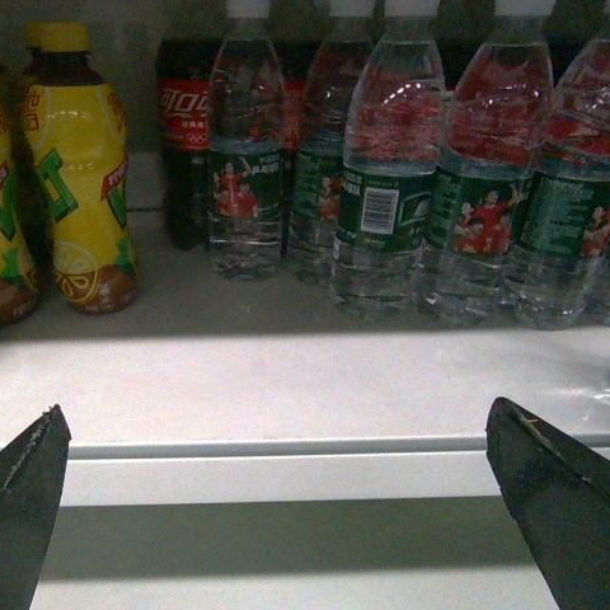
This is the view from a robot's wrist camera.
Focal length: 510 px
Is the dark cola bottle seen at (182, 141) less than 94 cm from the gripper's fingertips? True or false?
true

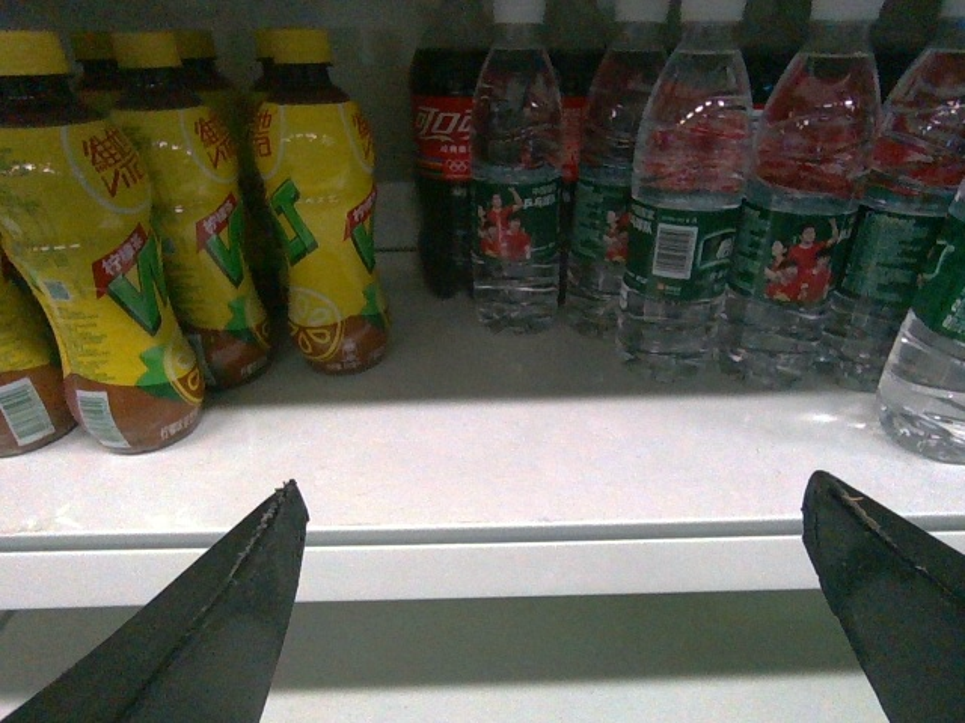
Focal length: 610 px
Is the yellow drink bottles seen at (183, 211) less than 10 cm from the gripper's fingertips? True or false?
false

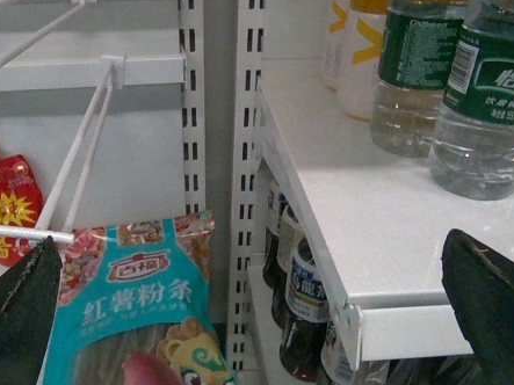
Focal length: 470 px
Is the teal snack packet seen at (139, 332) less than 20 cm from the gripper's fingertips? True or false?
false

